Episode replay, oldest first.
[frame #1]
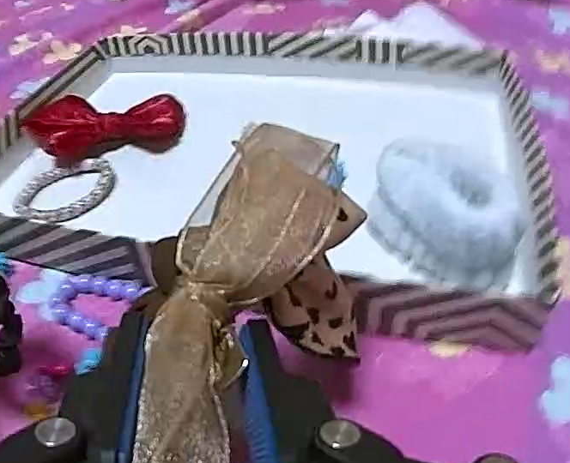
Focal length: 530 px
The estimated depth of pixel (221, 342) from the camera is 4 inches.
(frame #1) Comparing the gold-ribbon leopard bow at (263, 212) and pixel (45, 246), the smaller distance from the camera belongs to the gold-ribbon leopard bow at (263, 212).
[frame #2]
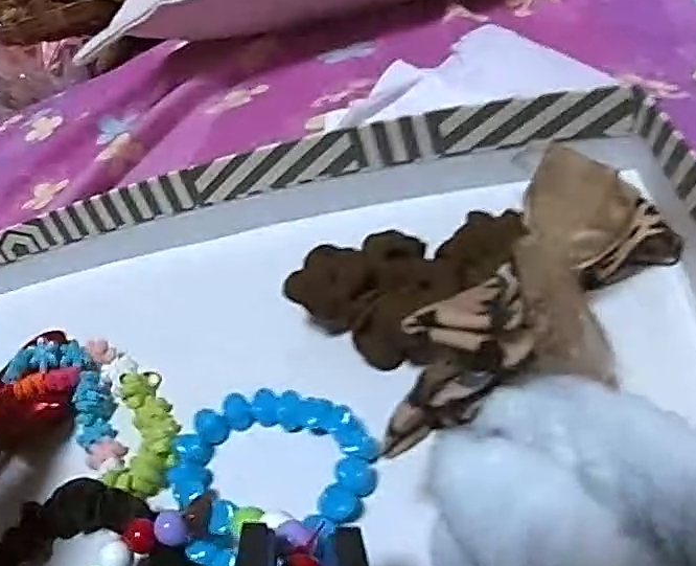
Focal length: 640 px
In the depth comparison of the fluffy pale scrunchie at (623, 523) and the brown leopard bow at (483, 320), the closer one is the fluffy pale scrunchie.
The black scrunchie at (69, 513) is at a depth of 7 inches.
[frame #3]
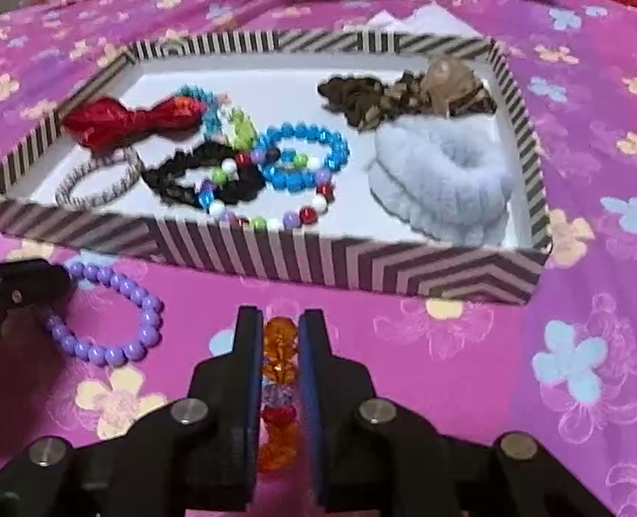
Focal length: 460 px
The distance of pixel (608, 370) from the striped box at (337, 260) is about 5 inches.
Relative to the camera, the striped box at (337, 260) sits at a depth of 8 inches.
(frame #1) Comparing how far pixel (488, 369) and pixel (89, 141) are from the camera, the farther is pixel (89, 141).
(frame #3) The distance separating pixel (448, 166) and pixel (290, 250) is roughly 3 inches.
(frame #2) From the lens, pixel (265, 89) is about 16 inches away.
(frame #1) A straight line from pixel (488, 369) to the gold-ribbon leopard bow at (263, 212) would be 5 inches long.
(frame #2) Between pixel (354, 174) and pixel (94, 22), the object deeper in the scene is pixel (94, 22).
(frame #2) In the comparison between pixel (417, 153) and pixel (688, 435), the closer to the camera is pixel (688, 435).
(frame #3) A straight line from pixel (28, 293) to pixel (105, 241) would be 2 inches long.
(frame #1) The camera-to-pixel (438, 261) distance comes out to 9 inches.
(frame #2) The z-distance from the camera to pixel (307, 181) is 10 inches.
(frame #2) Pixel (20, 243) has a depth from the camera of 11 inches.
